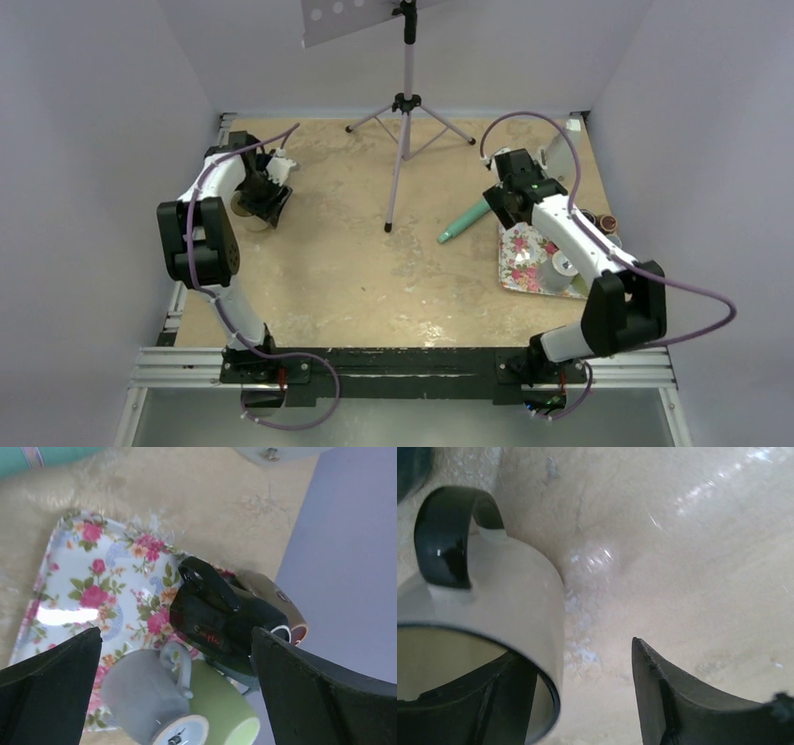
the green mug located at 221,715 z distance from camera - 0.29 m
depth offset the surface at 279,506 relative to the flowered rectangular tray located at 90,576 - 0.13 m
the black mug located at 221,617 depth - 0.26 m
